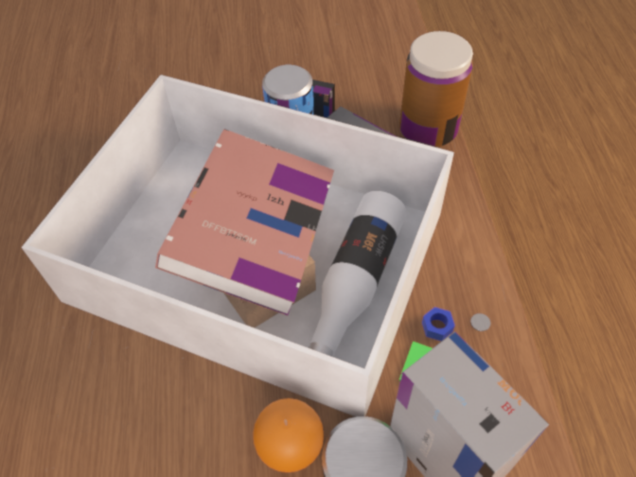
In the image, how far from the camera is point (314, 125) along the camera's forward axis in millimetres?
786

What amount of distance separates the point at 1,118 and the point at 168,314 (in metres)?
0.528

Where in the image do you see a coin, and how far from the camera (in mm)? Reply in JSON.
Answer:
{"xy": [480, 322], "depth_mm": 741}

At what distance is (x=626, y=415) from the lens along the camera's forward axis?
1.488m

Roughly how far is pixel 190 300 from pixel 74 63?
522 millimetres

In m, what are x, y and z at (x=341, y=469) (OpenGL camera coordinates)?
(0.023, -0.228, -0.615)

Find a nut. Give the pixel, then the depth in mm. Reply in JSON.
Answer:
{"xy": [442, 317], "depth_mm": 738}

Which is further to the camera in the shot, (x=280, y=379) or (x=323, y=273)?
(x=323, y=273)

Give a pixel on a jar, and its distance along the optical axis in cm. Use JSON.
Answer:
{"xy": [435, 88], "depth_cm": 80.9}

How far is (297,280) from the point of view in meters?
0.670

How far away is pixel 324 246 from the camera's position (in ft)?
2.649

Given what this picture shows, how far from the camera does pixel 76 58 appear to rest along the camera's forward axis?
1.044 metres

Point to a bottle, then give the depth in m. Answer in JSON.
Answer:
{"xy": [358, 267], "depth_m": 0.718}

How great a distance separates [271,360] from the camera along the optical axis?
647 millimetres

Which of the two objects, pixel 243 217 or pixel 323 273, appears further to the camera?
pixel 323 273

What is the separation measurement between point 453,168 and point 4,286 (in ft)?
2.032

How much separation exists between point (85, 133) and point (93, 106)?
6.0 centimetres

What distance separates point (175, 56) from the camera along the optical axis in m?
1.040

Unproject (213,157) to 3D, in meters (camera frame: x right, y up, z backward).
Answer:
(-0.127, 0.098, -0.752)

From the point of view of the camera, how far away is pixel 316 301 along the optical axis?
2.497ft

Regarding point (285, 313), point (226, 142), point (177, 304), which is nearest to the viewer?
point (177, 304)
